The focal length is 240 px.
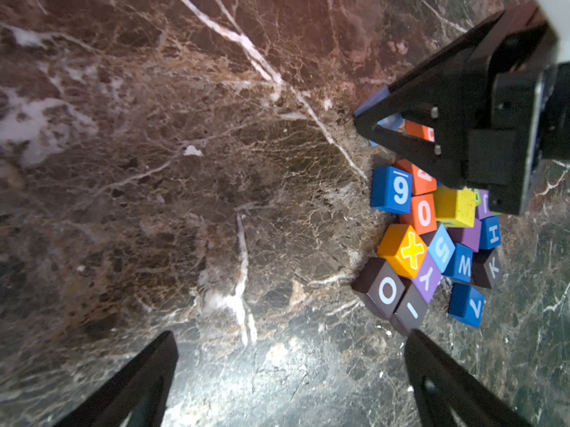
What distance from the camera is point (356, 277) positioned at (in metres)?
0.180

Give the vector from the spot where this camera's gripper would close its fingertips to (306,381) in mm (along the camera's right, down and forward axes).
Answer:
(12, 54, 62)

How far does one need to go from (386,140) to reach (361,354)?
0.149 metres

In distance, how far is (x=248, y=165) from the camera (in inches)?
5.66

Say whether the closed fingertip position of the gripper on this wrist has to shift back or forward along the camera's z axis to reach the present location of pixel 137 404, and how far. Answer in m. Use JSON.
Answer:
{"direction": "back", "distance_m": 0.021}

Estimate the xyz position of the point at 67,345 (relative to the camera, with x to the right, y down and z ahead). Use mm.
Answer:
(-93, 53, 105)

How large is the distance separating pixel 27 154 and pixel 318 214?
14.7 centimetres

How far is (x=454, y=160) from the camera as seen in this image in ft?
0.418

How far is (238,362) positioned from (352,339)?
0.086 m

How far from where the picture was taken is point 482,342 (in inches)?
10.28

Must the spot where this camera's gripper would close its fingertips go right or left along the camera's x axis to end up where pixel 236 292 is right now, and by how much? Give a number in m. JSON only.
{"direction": "left", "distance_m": 0.029}

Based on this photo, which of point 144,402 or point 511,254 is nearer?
point 144,402

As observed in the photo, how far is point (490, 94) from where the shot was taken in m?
0.103

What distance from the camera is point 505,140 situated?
0.097 metres

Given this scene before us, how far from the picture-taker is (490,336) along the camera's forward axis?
27.0 cm

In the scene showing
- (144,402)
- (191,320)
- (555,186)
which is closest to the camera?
(144,402)

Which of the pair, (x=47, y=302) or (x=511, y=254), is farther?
(x=511, y=254)

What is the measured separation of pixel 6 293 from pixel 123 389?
0.072 meters

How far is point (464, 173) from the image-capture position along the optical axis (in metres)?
0.131

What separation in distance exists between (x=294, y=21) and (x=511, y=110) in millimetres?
138

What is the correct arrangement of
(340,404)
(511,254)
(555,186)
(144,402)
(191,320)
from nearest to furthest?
1. (144,402)
2. (191,320)
3. (340,404)
4. (511,254)
5. (555,186)

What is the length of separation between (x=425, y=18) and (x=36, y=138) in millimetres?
316

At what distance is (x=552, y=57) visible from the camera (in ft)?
0.292

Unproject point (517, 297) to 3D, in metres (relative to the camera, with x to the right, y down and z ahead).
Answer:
(0.300, 0.101, 0.305)

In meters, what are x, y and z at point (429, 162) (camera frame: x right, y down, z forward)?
(0.090, -0.030, 0.147)

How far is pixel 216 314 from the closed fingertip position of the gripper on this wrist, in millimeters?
54
